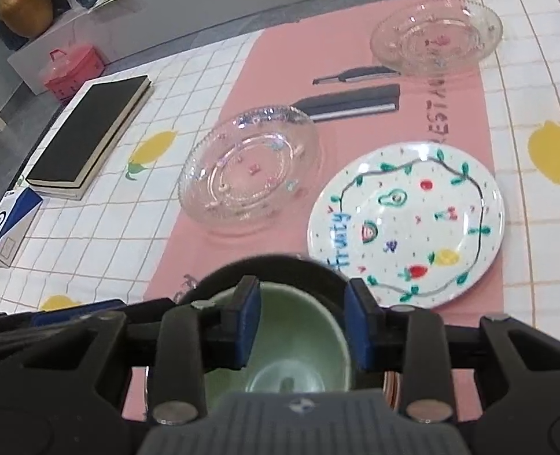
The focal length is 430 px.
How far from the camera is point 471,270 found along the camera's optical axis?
10.63 inches

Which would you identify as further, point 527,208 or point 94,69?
point 94,69

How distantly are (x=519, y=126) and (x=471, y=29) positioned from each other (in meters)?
0.158

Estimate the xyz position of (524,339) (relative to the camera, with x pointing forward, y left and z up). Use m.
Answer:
(0.078, -0.050, -0.024)

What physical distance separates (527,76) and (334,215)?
235mm

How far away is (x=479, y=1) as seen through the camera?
441 mm

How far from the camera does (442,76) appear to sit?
0.393 meters

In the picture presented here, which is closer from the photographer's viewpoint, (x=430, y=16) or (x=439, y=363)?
(x=439, y=363)

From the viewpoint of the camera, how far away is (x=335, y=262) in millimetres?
321

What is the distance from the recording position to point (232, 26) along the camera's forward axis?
5.279 feet

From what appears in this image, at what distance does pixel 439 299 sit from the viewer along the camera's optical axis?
0.269m

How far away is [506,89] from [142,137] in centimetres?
44.7

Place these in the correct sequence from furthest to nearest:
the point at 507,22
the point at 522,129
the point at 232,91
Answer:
1. the point at 232,91
2. the point at 507,22
3. the point at 522,129

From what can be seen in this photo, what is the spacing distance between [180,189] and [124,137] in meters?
0.204

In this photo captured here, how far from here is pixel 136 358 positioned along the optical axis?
92 millimetres

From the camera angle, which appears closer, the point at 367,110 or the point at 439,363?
the point at 439,363

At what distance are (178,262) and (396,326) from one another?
32.2cm

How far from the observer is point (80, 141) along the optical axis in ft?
1.907

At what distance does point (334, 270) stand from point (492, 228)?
0.141m

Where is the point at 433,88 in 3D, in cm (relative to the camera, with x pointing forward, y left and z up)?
(38.9, -14.9, 13.4)

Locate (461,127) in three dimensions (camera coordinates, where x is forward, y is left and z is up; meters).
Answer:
(0.350, -0.159, 0.086)

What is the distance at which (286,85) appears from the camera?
0.490 m

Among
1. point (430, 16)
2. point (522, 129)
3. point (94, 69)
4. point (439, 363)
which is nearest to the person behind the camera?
point (439, 363)
